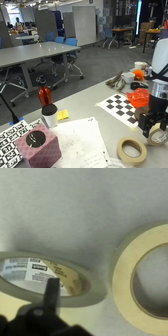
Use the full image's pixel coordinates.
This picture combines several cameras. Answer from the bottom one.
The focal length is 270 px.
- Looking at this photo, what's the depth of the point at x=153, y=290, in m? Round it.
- 0.29 m or so.
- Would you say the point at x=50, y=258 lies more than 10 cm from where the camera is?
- yes
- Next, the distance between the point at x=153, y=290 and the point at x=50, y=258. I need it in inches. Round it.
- My estimate is 5 in.
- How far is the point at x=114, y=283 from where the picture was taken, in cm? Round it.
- Roughly 26 cm from the viewpoint.
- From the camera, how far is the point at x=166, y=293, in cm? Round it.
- Somewhere near 30 cm.
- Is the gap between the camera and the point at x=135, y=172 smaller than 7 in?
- no
